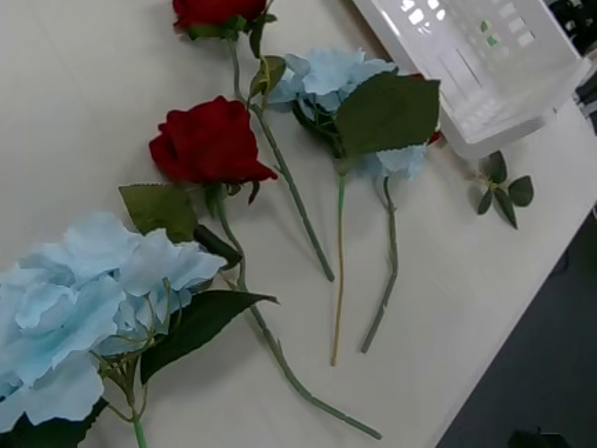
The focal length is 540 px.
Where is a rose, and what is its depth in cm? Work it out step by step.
Pixel: (218, 139)
Endpoints: (157, 164), (254, 135)
Apparent span = sqrt((254 - 157)**2 + (164 - 135)**2) = 101 px
Real span ~ 7.8 cm
Distance from the camera = focal length * real span / apparent span = 540 * 7.8 / 101 = 41.7 cm
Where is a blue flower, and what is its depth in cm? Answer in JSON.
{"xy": [35, 335], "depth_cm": 27.3}
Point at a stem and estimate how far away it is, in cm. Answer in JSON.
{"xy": [389, 200], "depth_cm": 57.5}
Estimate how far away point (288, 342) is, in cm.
43.8
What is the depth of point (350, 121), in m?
0.477
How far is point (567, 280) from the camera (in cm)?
233.7
